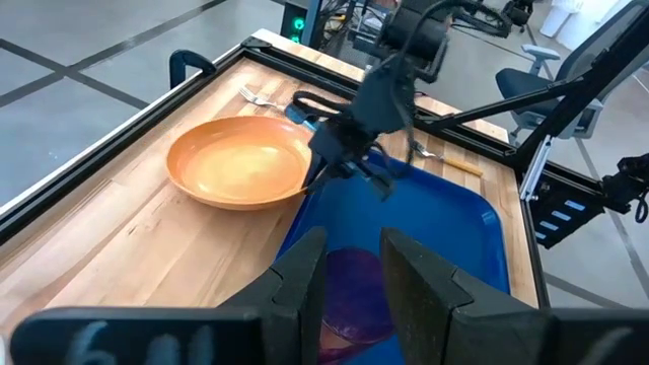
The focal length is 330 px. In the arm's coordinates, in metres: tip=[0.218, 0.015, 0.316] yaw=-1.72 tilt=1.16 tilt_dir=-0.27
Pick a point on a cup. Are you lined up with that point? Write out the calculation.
Cup: at (353, 294)
Where the gripper would land if lowered straight down: below the picture
Gap right in the picture ≈ 0.056 m
Gap up in the picture ≈ 0.071 m
Picture right, in the arm's axes = (cos(yaw), sin(yaw)) = (cos(-1.72), sin(-1.72)) = (-0.149, -0.989)
Picture up, in the arm's axes = (-sin(yaw), cos(yaw)) = (0.989, -0.149)
Move = gap right * picture right + gap up * picture up = 0.056 * (-0.149, -0.989) + 0.071 * (0.989, -0.149) = (0.062, -0.066) m
New position = tip + move = (0.218, 0.015) + (0.062, -0.066) = (0.280, -0.051) m
Distance to move = sqrt(0.062^2 + (-0.066)^2) = 0.091 m
Lined up (within 0.02 m)? 0.091 >= 0.02, so no
